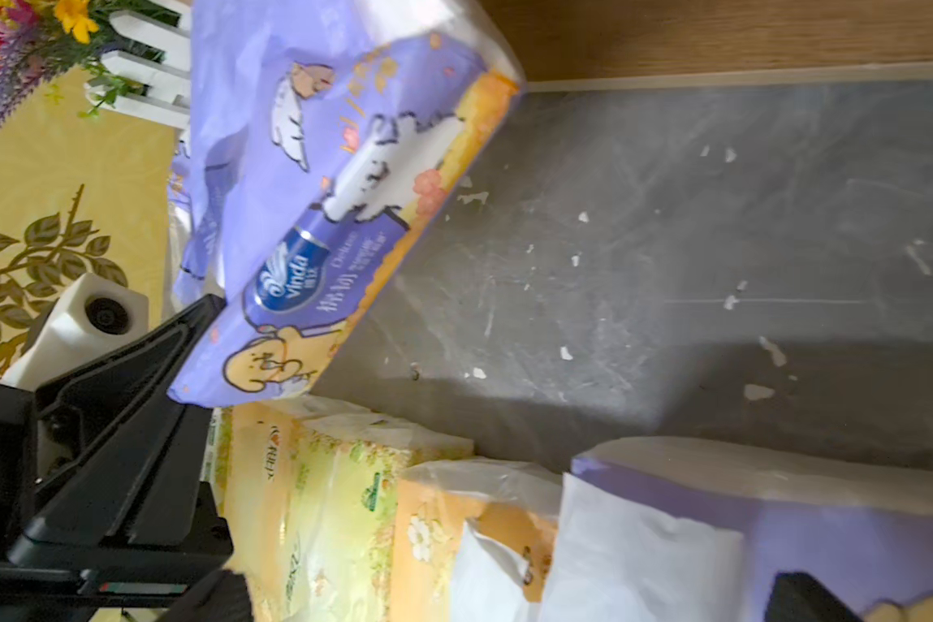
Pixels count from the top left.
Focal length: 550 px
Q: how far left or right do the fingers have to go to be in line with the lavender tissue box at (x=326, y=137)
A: Left 4.3cm
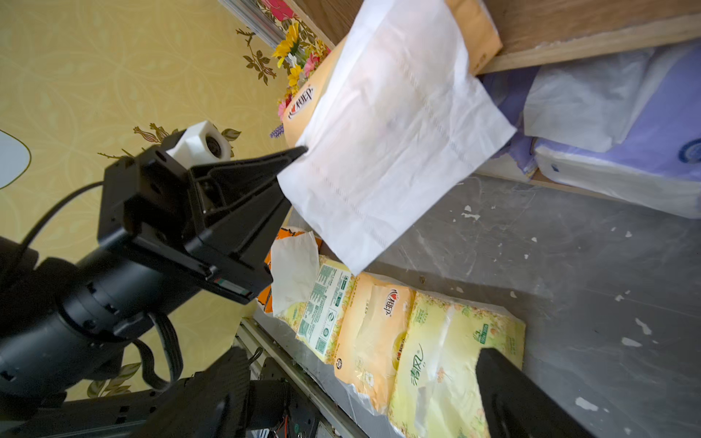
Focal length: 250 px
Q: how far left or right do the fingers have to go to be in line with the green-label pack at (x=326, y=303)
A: Left 4.6cm
